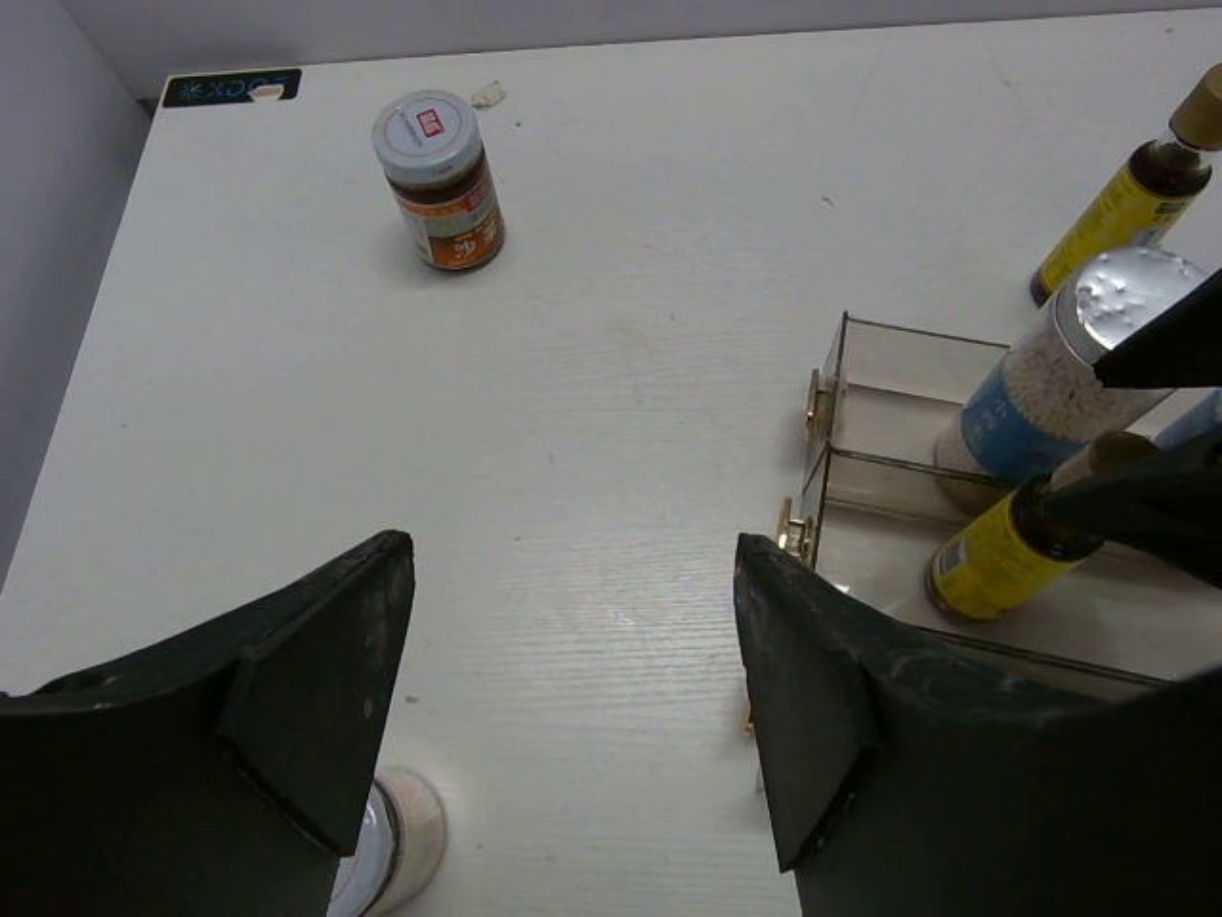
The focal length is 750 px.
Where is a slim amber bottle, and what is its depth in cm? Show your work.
Pixel: (1169, 170)
Edges: (1117, 174), (1173, 221)
Span in the image = sqrt((1173 - 1117)^2 + (221 - 174)^2) = 73 px
Real span ≈ 3.6 cm
Distance from the camera = focal length * real span / span in the image = 750 * 3.6 / 73 = 37.0 cm
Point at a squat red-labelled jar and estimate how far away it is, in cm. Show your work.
Pixel: (426, 134)
Edges: (415, 95), (462, 268)
Span in the image = sqrt((462 - 415)^2 + (268 - 95)^2) = 179 px
Real span ≈ 10.5 cm
Distance from the camera = focal length * real span / span in the image = 750 * 10.5 / 179 = 44.0 cm
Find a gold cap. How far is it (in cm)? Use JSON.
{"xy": [1190, 125], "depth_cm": 33.9}
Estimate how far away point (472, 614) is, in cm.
40.8
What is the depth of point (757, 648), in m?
0.125
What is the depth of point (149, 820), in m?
0.064
